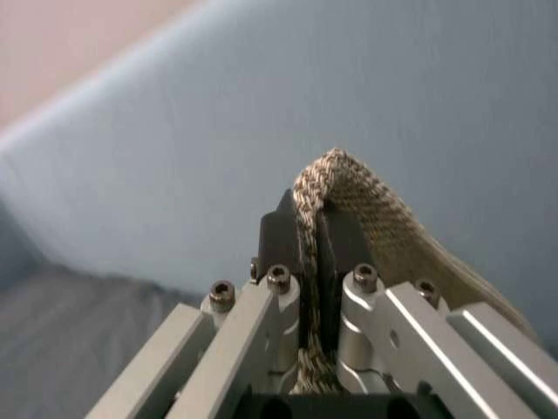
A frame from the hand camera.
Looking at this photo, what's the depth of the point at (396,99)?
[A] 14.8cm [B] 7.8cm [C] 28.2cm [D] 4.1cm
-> C
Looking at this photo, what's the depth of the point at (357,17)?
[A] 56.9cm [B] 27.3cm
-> B
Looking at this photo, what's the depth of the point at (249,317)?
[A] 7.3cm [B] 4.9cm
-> A
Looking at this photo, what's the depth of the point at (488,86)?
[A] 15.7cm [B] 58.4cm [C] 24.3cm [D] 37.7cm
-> C
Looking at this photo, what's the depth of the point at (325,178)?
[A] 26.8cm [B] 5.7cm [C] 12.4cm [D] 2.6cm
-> C
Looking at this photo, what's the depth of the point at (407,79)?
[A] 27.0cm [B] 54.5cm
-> A
